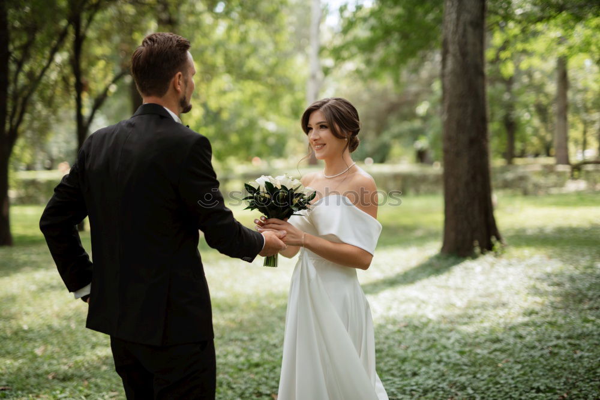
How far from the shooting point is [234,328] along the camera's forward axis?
6445mm

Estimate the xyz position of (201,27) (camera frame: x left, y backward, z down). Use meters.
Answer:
(3.32, -15.64, -5.82)

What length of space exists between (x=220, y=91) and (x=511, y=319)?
14945 mm

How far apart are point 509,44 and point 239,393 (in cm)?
1190

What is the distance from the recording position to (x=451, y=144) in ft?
29.9

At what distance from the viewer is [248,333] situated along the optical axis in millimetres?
6227

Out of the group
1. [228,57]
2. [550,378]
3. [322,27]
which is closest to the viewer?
[550,378]

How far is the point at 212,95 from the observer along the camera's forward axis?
17.9 meters

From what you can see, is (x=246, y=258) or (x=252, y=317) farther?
(x=252, y=317)

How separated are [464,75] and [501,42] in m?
4.44

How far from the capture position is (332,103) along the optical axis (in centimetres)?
329

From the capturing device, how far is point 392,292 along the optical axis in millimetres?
7891

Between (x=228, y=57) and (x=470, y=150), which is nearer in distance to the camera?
(x=470, y=150)

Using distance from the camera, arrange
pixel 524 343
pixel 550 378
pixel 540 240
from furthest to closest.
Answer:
1. pixel 540 240
2. pixel 524 343
3. pixel 550 378

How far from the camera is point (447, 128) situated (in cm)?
915

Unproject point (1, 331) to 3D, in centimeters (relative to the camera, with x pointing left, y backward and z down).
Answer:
(395, -612, 175)

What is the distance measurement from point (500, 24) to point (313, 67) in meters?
15.7

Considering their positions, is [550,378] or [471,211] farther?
[471,211]

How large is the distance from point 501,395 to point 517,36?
1064cm

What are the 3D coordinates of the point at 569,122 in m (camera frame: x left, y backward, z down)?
(-19.24, -33.00, -5.56)

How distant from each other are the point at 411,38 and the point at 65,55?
11.9m

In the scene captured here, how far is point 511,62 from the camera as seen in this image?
13.9 metres

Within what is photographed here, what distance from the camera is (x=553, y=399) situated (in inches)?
154
